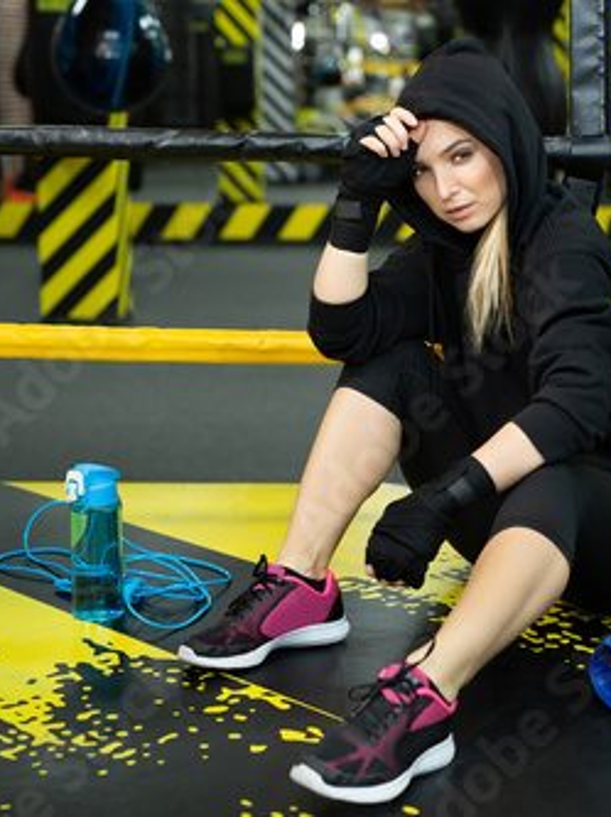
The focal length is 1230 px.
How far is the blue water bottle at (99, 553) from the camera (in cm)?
176.1
